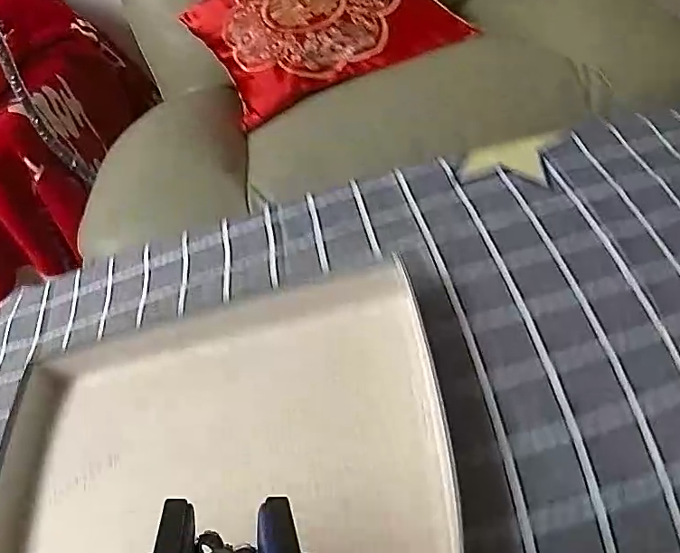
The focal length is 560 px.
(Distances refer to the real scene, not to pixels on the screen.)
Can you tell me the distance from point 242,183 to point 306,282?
0.395m

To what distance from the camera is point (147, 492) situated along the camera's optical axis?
0.988 feet

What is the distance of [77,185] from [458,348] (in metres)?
0.760

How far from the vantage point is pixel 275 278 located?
416 millimetres

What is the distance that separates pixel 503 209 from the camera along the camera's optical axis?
40.3 cm

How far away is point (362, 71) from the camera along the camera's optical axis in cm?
82.4

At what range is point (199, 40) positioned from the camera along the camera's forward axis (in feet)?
3.427

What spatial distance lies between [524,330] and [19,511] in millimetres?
353

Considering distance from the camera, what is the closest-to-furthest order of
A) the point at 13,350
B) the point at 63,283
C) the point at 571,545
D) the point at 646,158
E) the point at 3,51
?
the point at 571,545 → the point at 646,158 → the point at 13,350 → the point at 63,283 → the point at 3,51

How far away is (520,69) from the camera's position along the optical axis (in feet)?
2.350

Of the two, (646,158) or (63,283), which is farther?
(63,283)

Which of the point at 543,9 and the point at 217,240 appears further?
the point at 543,9

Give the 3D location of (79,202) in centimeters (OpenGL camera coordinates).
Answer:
(-42.6, 13.7, -85.4)

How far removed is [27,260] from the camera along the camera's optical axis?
0.889m

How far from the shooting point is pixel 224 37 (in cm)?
93.0

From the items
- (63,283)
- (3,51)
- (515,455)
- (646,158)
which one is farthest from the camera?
(3,51)

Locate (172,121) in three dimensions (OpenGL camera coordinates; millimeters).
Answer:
(-262, 261, -863)

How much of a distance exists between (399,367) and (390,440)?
0.048 metres

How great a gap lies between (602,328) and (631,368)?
0.107 feet

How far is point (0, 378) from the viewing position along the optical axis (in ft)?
1.395

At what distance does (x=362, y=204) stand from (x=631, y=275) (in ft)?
0.718

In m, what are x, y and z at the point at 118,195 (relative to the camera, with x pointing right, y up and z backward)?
(-0.301, 0.120, -0.729)

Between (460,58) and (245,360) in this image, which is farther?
(460,58)
